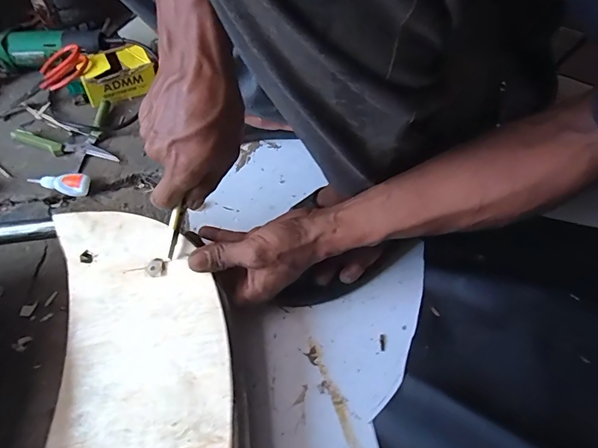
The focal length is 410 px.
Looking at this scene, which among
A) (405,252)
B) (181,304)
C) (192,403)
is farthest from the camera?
(405,252)

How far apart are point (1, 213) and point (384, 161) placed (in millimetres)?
495

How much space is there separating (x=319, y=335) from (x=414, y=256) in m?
0.14

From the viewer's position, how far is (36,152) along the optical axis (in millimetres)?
598

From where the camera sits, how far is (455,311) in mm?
411

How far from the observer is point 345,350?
0.40 metres

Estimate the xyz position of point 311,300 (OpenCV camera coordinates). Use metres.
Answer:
(0.013, 0.079, 0.431)

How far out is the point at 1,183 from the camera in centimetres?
56.7

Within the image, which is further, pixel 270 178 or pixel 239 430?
pixel 270 178

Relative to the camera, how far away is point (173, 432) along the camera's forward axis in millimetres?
322

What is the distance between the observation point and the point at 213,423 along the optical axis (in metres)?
0.32

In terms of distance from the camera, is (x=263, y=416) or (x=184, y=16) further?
(x=263, y=416)

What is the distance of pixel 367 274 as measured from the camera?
437mm

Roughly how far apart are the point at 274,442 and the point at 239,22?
0.32 m

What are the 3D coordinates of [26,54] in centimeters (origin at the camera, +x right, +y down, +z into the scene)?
(-48.4, -30.2, 71.1)

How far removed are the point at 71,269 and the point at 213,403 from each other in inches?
7.71

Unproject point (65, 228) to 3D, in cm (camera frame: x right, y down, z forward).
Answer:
(-22.5, 0.4, 39.2)

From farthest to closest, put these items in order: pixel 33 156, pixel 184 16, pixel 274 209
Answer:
pixel 33 156 → pixel 274 209 → pixel 184 16

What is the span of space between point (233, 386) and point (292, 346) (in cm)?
8.1

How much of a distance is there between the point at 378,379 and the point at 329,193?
19.3 centimetres

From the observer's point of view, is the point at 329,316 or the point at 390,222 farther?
the point at 329,316

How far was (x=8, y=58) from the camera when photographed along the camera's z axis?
71.6 cm

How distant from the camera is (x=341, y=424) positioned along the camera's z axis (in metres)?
0.35
